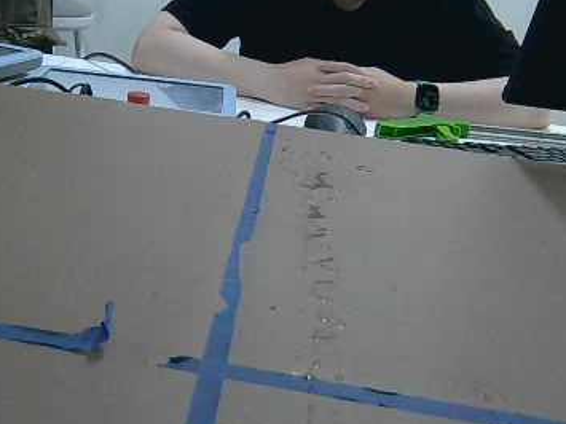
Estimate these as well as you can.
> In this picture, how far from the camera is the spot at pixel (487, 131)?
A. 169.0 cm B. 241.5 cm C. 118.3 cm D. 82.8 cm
C
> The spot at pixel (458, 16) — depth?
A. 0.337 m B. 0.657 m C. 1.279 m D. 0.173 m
C
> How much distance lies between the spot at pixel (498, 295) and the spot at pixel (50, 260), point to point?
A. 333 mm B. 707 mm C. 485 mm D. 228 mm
D
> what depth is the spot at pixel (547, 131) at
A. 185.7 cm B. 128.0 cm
B
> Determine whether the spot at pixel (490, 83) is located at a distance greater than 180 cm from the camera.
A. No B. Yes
A
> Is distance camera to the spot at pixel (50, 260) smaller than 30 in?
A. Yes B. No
A
